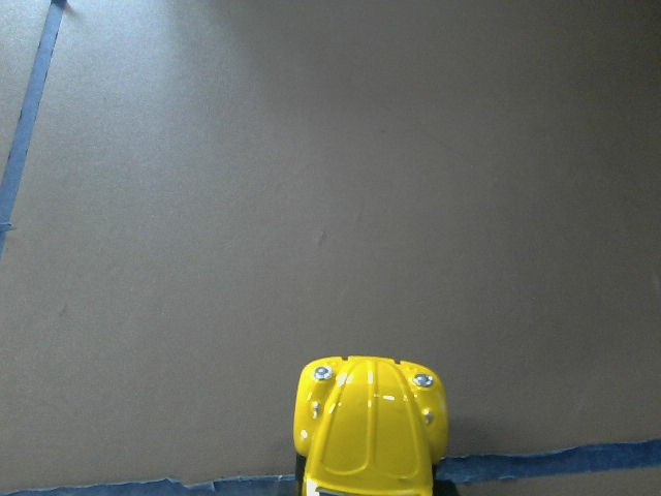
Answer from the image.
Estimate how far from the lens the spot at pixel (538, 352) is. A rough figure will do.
8 inches, roughly.
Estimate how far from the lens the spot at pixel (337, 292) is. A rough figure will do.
9 inches, roughly.
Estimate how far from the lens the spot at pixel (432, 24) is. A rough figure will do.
12 inches, roughly.
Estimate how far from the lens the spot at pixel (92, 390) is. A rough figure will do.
8 inches, roughly.
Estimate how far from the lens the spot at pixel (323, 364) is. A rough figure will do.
6 inches, roughly.
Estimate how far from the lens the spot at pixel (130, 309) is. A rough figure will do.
9 inches, roughly.
